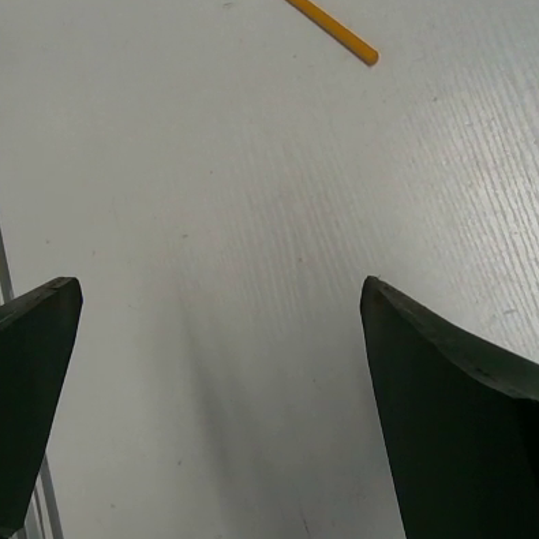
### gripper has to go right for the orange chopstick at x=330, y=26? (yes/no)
yes

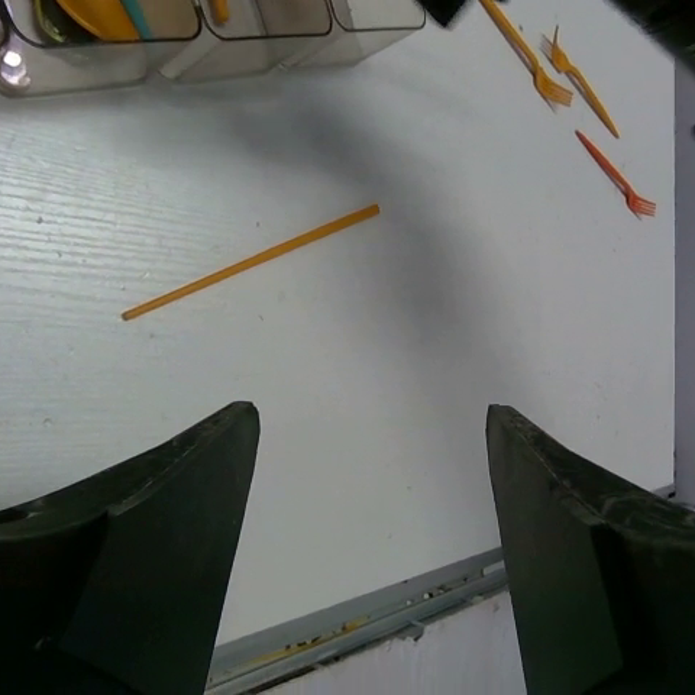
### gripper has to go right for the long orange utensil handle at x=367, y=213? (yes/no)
no

